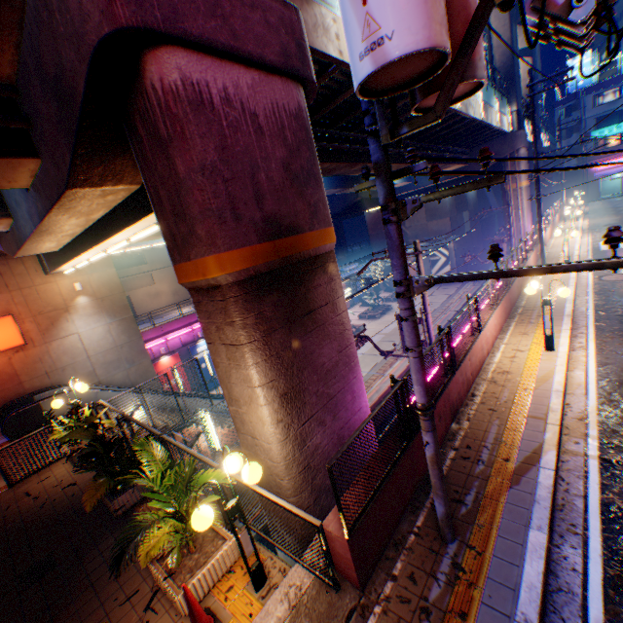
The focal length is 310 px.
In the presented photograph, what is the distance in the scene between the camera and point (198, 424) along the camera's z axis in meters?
13.9

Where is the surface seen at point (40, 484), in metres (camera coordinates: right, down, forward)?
(-7.72, 4.92, 8.88)

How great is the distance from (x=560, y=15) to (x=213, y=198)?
4074mm

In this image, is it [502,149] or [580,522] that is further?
[502,149]

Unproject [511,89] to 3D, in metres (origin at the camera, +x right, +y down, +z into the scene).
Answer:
(16.57, -18.42, 25.80)

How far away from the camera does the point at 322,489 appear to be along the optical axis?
639cm

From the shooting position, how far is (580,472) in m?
5.66

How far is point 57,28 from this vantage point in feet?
13.8

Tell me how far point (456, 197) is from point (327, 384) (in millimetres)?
45462

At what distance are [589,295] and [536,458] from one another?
11.2 metres

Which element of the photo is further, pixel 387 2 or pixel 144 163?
pixel 144 163

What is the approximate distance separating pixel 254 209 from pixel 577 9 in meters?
4.15

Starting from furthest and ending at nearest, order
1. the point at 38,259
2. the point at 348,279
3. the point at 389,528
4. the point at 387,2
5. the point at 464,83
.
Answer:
the point at 348,279, the point at 38,259, the point at 389,528, the point at 464,83, the point at 387,2

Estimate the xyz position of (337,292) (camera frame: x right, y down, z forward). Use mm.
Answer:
(574, -422, 6926)

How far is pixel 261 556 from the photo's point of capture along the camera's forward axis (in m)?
5.18

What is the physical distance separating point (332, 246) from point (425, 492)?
5165mm

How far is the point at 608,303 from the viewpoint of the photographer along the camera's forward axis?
12164mm

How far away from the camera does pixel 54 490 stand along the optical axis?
8.43 metres

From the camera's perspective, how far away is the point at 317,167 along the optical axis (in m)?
6.50

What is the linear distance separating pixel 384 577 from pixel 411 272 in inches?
1750

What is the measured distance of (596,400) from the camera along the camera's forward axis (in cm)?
731

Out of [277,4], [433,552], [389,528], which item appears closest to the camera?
[433,552]
